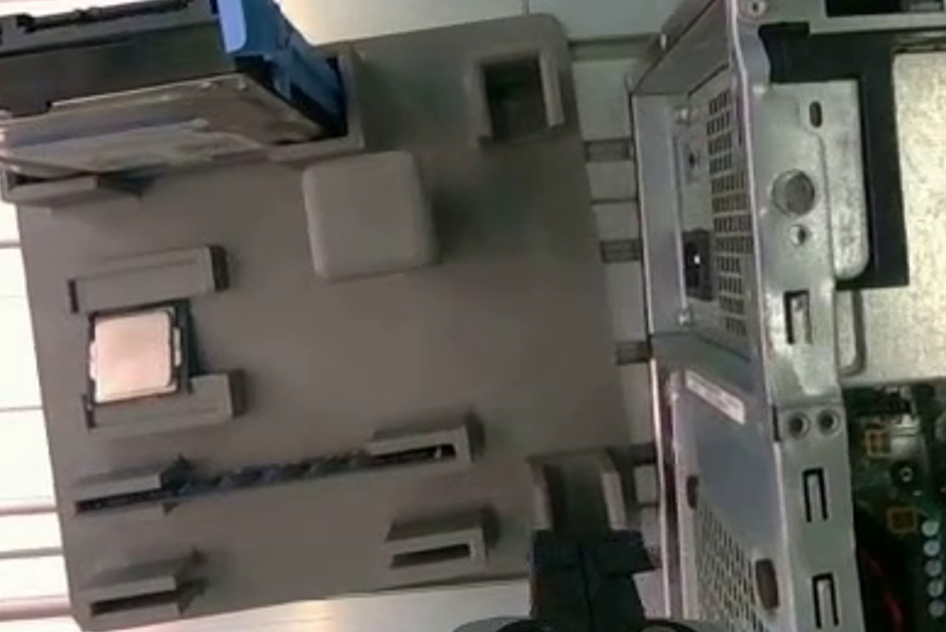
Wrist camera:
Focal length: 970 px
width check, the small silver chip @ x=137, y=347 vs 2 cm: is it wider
Yes.
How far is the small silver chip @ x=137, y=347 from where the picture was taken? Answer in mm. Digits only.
357
